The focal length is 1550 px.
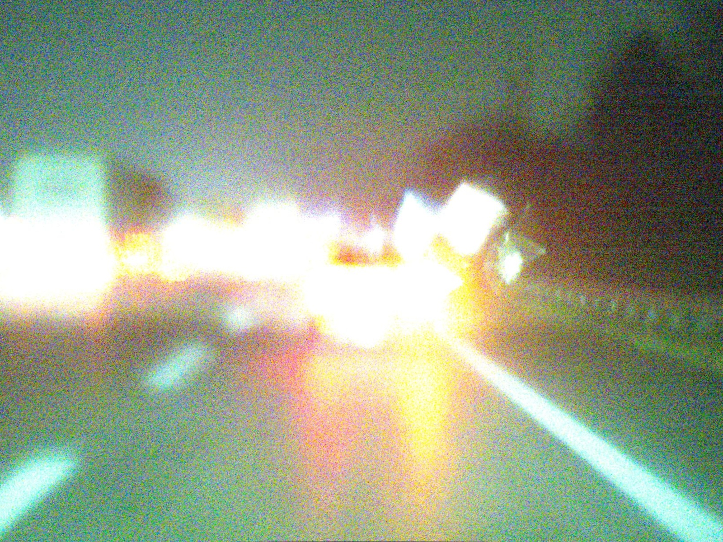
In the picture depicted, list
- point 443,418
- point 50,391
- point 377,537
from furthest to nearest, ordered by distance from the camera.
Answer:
point 50,391 > point 443,418 > point 377,537

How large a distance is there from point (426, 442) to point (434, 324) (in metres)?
8.13

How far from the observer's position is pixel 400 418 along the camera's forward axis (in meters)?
13.3

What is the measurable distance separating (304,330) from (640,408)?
21.2 ft

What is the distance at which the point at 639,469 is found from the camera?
34.4 feet

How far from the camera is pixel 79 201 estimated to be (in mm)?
42628

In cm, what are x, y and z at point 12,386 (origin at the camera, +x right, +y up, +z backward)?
(-369, -121, -1637)

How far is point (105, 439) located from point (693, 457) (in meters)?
4.46

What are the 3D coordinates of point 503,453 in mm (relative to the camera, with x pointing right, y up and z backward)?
(1053, -1349, -11529)

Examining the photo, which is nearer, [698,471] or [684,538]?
[684,538]

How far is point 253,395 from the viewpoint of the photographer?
15.8 m

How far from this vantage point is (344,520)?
8513mm

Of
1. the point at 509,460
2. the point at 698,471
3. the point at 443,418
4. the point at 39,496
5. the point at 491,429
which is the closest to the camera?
the point at 39,496

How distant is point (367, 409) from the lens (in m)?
14.2

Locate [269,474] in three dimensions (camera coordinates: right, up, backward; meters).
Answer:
(-0.60, -1.32, -10.11)

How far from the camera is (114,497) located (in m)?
9.16

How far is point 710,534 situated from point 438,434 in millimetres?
4403

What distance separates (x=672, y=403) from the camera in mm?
14941

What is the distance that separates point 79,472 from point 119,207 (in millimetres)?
34371

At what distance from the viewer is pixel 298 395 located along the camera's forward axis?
1505cm

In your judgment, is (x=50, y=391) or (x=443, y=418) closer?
(x=443, y=418)

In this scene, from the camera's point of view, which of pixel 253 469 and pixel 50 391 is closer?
pixel 253 469

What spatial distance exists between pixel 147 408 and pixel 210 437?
2215 mm
